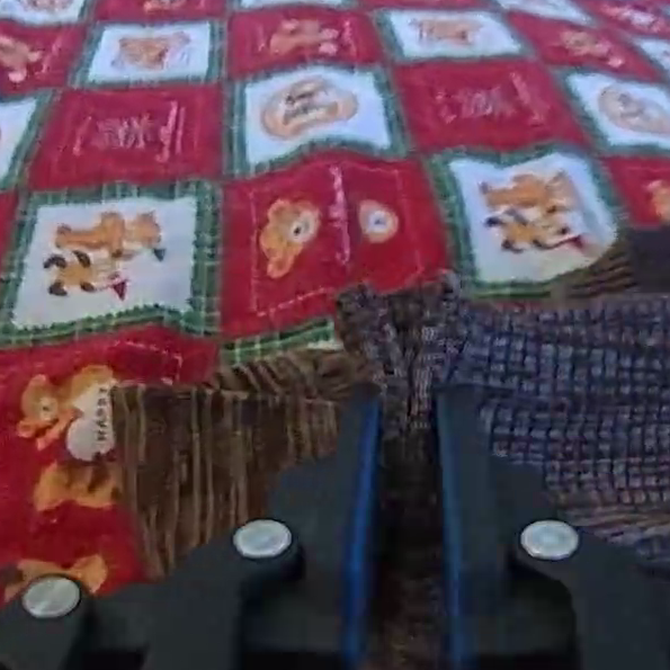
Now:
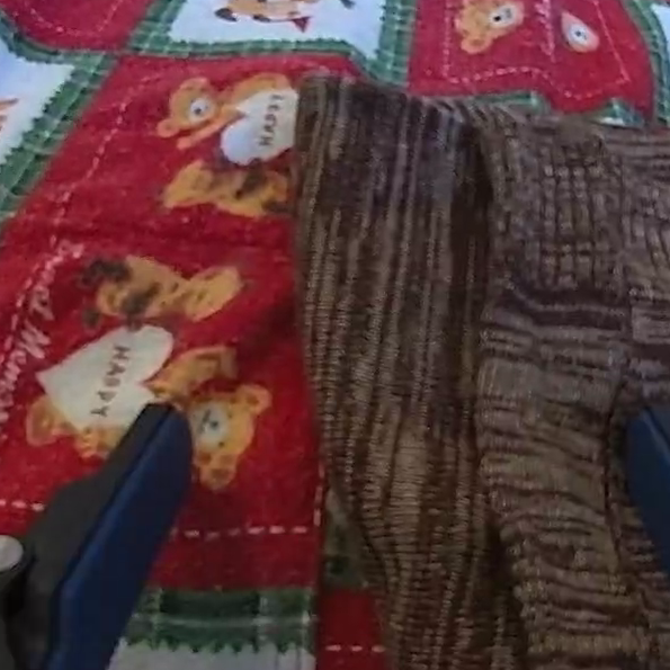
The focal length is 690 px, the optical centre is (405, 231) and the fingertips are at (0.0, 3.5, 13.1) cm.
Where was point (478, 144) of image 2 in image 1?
[261, 415]
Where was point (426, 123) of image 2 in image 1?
[212, 409]
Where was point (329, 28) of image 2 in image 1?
[143, 292]
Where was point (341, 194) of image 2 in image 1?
[154, 490]
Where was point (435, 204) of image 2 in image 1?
[231, 478]
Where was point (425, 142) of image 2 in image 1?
[214, 426]
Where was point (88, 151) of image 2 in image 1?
out of view
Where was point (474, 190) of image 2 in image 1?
[264, 456]
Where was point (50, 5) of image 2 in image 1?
out of view
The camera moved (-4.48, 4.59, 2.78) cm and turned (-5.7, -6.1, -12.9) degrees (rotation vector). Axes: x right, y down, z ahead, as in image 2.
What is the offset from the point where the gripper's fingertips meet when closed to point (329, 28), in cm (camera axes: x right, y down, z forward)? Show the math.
Same point in image 1: (143, 292)
Lens distortion: large, but it mostly cancels out here
Corrected for the turn = (143, 292) rotated by (5.7, 6.1, 12.9) degrees = (224, 173)
Disparity in y = 173 - 28 = 145 px
Pixels from centre = 173 - 231 = -58 px
Depth = (focal length * move down - pixels from centre * move ahead) / disparity = (690 * 4.59 - (-58) * 2.78) / 145 = (3167.1 - (-161.24)) / 145 = 3328.34 / 145 = 23.0 cm
Right of the camera ≈ -2.6 cm
Down from the camera ≈ -7.0 cm
From the fingertips = (right, down, depth) - fingertips = (-2.6, -7.0, 23.0) - (0.0, 3.5, 13.1) = (-2.6, -10.5, 9.9) cm
If I closed now, would that point be between the fingertips? no
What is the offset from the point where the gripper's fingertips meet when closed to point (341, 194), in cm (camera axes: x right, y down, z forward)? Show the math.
Same point in image 1: (154, 490)
Lens distortion: too large to triangulate
Estimated depth ≈ 14.1 cm
Right of the camera = (x - centre x) * depth / focal length = (341 - 405) * 14.1 / 690 = -1.3 cm
Down from the camera = (y - centre y) * depth / focal length = (194 - 231) * 14.1 / 690 = -0.8 cm
From the fingertips = (right, down, depth) - fingertips = (-1.3, -0.8, 14.1) - (0.0, 3.5, 13.1) = (-1.3, -4.3, 1.0) cm
If I closed now, would that point be between the fingertips? no
